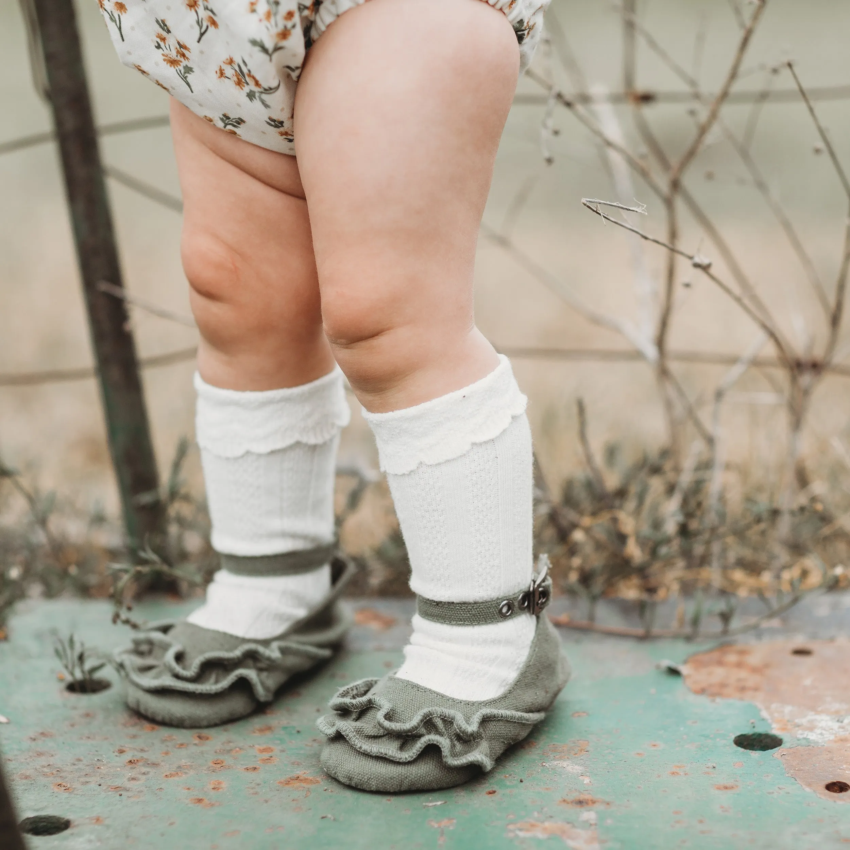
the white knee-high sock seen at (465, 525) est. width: 58 mm
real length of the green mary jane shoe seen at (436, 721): 117 mm
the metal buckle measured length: 28 mm
